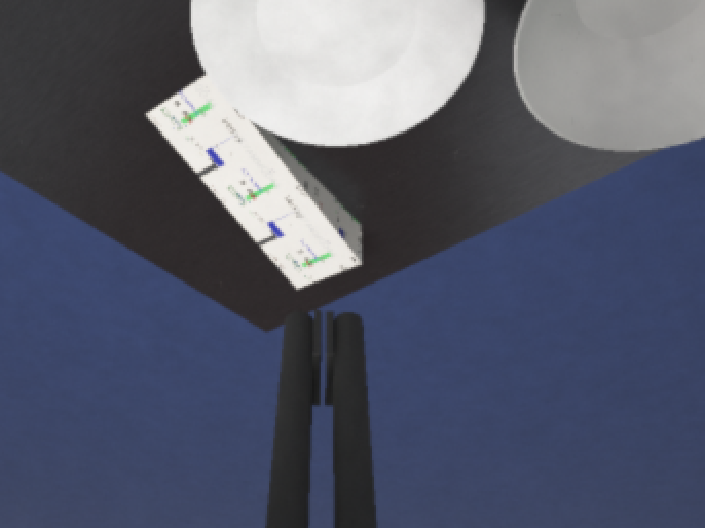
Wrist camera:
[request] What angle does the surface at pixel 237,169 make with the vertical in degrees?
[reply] 77
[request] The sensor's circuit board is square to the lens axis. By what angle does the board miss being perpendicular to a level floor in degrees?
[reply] 38
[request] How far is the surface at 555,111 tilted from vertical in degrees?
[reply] 31
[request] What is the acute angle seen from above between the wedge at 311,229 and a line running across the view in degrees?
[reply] 57
